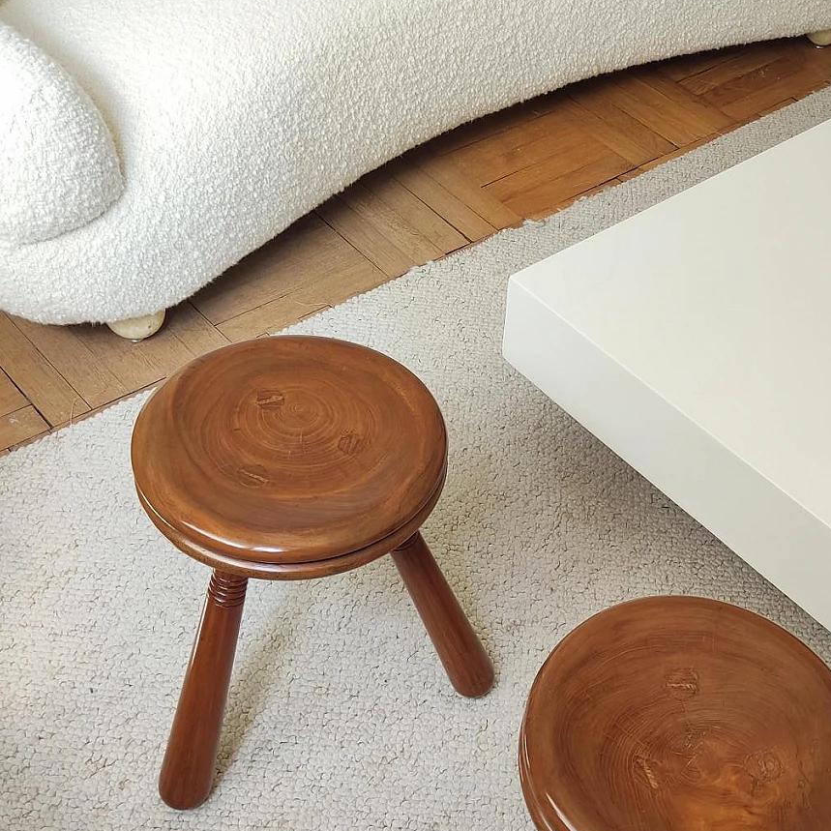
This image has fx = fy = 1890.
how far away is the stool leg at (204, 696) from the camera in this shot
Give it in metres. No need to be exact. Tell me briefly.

Close to 2.1 meters.

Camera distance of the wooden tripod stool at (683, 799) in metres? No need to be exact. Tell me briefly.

Estimated at 1.8 meters.

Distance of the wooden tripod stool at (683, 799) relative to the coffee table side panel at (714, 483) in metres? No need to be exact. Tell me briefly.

0.5 meters or so.

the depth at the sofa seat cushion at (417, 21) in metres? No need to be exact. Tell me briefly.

Around 2.8 meters.

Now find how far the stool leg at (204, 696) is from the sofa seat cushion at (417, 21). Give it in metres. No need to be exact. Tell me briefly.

I get 1.1 meters.

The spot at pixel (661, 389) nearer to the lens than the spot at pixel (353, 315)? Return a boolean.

True

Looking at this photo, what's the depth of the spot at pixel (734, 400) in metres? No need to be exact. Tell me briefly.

Approximately 2.2 meters.

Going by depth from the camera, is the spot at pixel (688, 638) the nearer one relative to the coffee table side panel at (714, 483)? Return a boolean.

True

